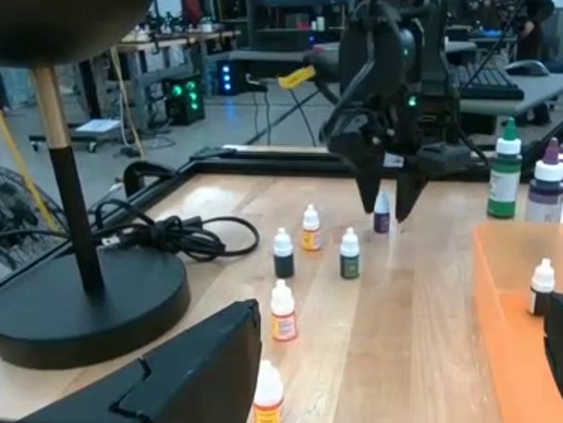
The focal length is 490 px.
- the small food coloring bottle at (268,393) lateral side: Left.
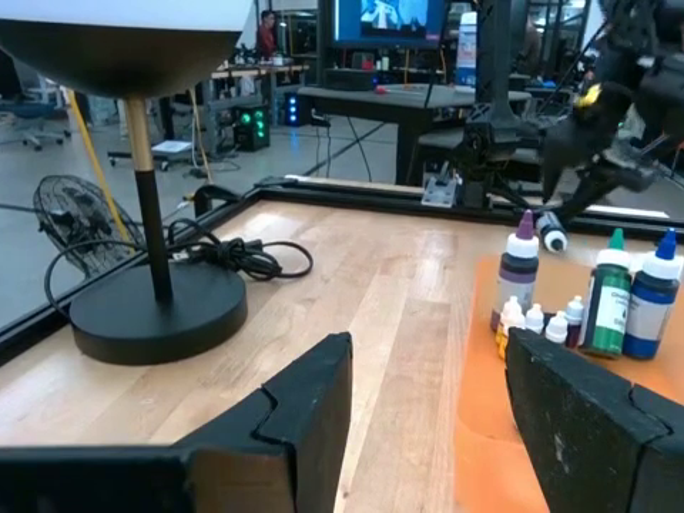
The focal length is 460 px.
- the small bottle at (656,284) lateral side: Right.
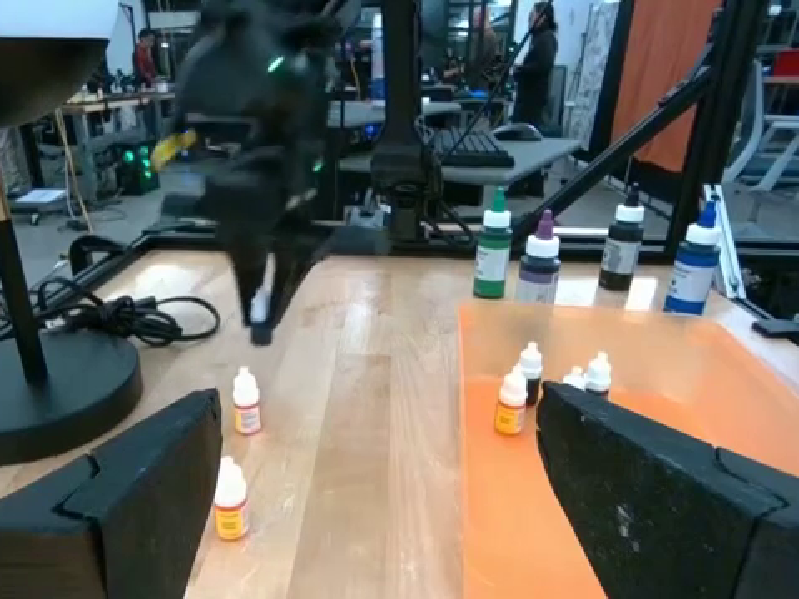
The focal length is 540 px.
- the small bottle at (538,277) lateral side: Right.
